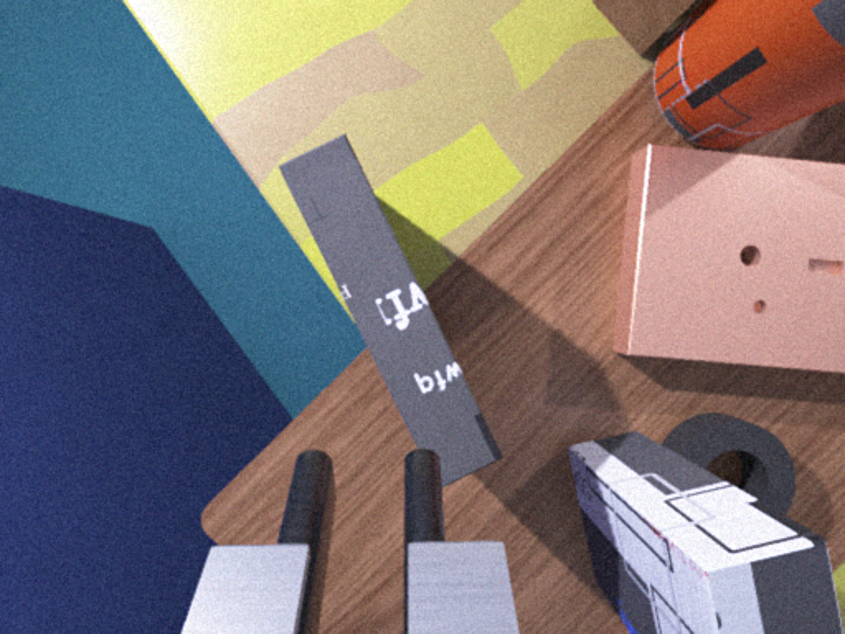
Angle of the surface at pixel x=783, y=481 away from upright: 90°
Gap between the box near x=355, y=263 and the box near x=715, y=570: 51 millimetres
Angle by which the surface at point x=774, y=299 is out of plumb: 89°
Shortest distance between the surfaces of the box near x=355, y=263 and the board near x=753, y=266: 75 millimetres
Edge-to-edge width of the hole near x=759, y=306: 6 millimetres
